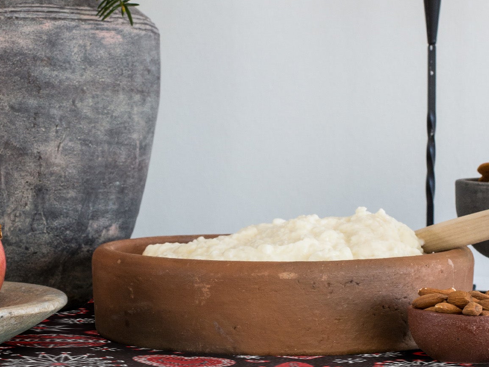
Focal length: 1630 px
Query: I need the actual distance from the black iron candle holder at <433, 8> to the stone dish at <262, 300>, not the on-screen one. I need it in cm.
Result: Straight line: 34.7 cm.
Query: Range to the gray stone vase in cm?
Result: 108.1 cm from the camera.
Query: So how far is the surface at <197, 333> from the gray stone vase at <7, 110> in cm?
Result: 23.5 cm or so.
Query: For the black iron candle holder and the stone dish at <262, 300>, whose distance to the camera is larger?
Result: It's the black iron candle holder.
Query: please estimate depth for the surface at <197, 333>
I need it in cm.
Result: Approximately 94.3 cm.
Query: From this vantage point, how far off is the surface at <52, 154> in cm?
Result: I'd say 109.3 cm.
